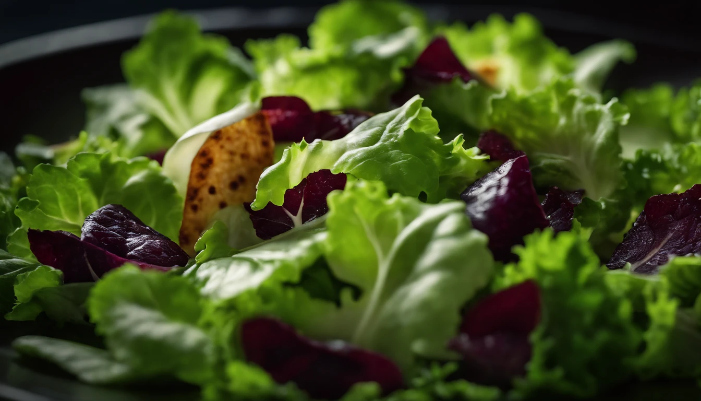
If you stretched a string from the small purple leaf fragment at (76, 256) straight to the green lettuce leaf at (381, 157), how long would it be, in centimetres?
9.8 centimetres
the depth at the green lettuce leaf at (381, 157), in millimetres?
341 millimetres
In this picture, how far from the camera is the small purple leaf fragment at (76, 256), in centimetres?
33.9 centimetres
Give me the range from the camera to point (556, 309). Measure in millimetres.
296 millimetres
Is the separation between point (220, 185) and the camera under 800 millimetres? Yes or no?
yes
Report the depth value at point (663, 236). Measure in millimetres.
348 millimetres
